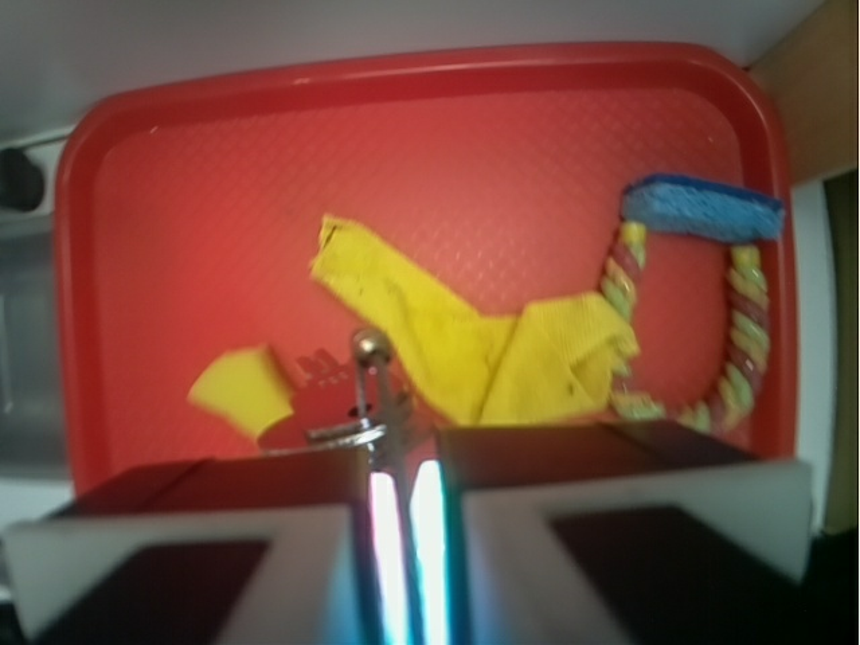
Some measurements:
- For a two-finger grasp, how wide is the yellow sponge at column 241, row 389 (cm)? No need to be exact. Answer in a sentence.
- The span of the yellow sponge at column 241, row 389 from edge to edge is 4 cm.
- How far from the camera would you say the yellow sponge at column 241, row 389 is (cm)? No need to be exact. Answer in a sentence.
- The yellow sponge at column 241, row 389 lies at roughly 22 cm from the camera.
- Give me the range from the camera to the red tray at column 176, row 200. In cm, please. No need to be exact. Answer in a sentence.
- Relative to the camera, the red tray at column 176, row 200 sits at a depth of 25 cm.
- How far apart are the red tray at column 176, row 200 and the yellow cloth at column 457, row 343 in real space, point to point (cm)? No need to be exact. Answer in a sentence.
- From the red tray at column 176, row 200 to the yellow cloth at column 457, row 343 it is 18 cm.
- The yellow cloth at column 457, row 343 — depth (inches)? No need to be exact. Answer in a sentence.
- In camera coordinates, the yellow cloth at column 457, row 343 has a depth of 9 in.
